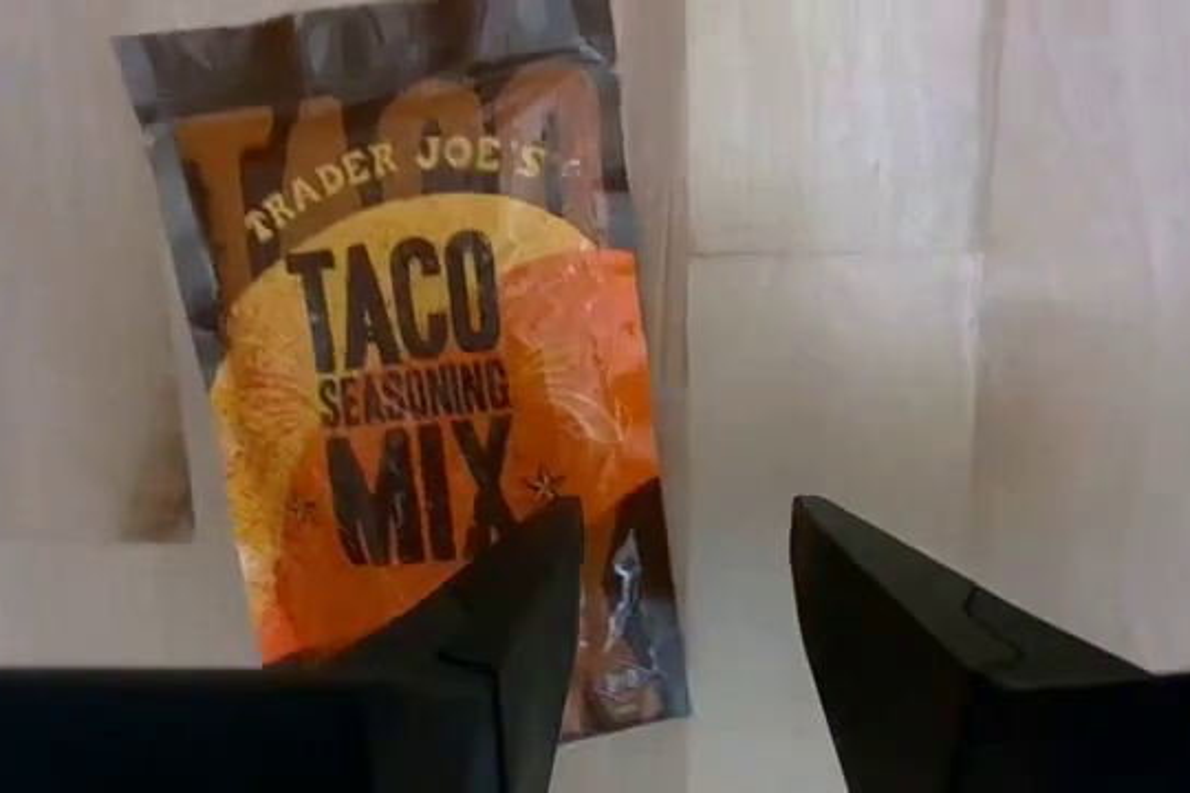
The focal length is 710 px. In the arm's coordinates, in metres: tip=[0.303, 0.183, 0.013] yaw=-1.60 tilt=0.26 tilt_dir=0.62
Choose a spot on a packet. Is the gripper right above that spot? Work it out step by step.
Packet: at (428, 351)
Where the gripper would land: (692, 494)
Error right in the image ≈ -0.041 m
Error up in the image ≈ 0.025 m
Image right, in the arm's axes = (cos(yaw), sin(yaw)) = (cos(-1.60), sin(-1.60)) = (-0.029, -1.000)
Image up, in the arm's axes = (-sin(yaw), cos(yaw)) = (1.000, -0.029)
Move = error right * image right + error up * image up = -0.041 * (-0.029, -1.000) + 0.025 * (1.000, -0.029) = (0.026, 0.040) m
New position = tip + move = (0.303, 0.183) + (0.026, 0.040) = (0.329, 0.223) m
Distance to move = sqrt(0.026^2 + 0.040^2) = 0.048 m
Lined up (within 0.02 m)? 0.048 >= 0.02, so no
